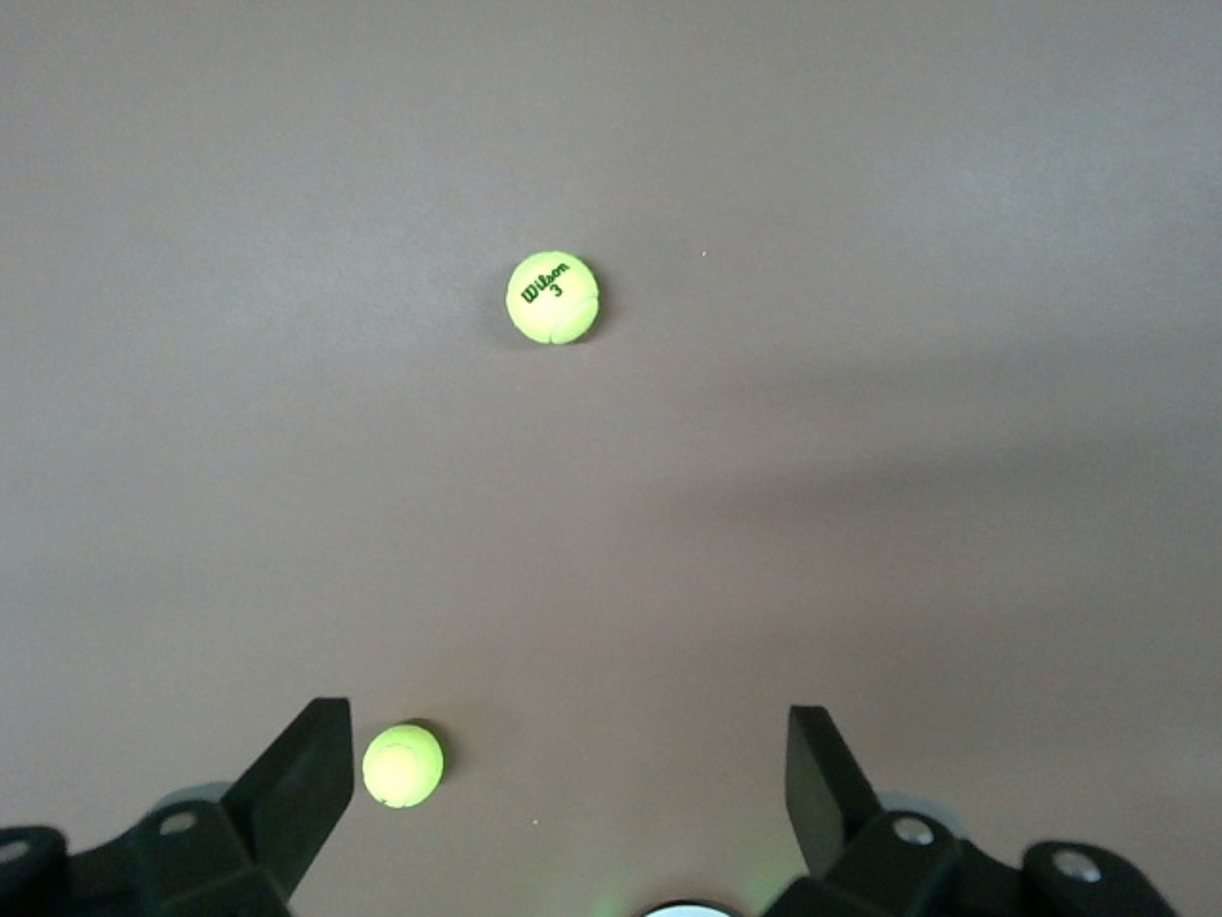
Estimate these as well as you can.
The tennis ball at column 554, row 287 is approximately 0.07 meters in width.
